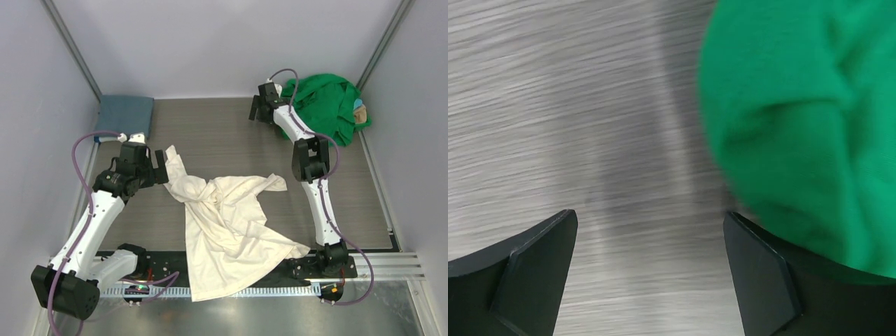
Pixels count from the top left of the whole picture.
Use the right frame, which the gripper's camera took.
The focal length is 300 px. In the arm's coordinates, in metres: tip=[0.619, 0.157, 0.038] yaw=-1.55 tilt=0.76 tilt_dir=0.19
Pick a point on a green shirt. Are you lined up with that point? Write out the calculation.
Green shirt: at (789, 114)
Where the gripper would land if lowered straight down: (650, 214)
Error right in the picture ≈ 0.065 m
Error up in the picture ≈ 0.051 m
Picture right, in the arm's axes = (cos(yaw), sin(yaw)) = (cos(-1.55), sin(-1.55)) = (0.021, -1.000)
Picture up, in the arm's axes = (-sin(yaw), cos(yaw)) = (1.000, 0.021)
Move = error right × picture right + error up × picture up = 0.065 × (0.021, -1.000) + 0.051 × (1.000, 0.021) = (0.052, -0.064) m
New position = tip + move = (0.619, 0.157) + (0.052, -0.064) = (0.671, 0.093) m
Distance to move = √(0.052² + (-0.064)²) = 0.082 m
Lined up (within 0.02 m)? 0.082 ≥ 0.02, so no
